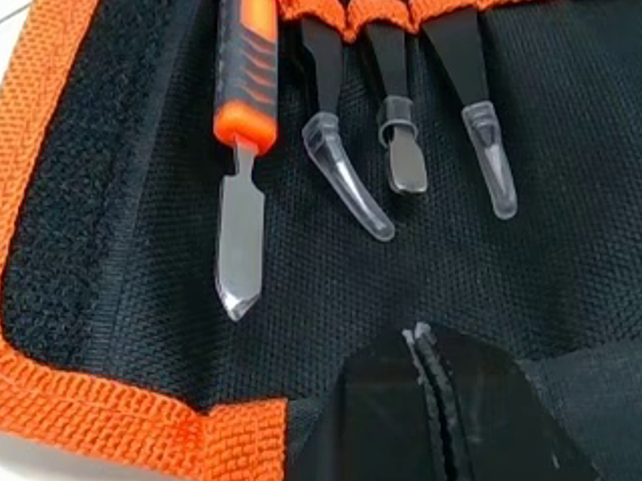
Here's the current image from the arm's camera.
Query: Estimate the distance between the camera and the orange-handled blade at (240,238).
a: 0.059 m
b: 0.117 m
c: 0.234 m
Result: b: 0.117 m
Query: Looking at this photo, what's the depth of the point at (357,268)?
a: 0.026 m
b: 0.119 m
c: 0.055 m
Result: b: 0.119 m
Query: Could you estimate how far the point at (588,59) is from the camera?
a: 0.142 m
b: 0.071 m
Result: a: 0.142 m
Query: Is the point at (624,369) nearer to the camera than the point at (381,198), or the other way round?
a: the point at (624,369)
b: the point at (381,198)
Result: a: the point at (624,369)
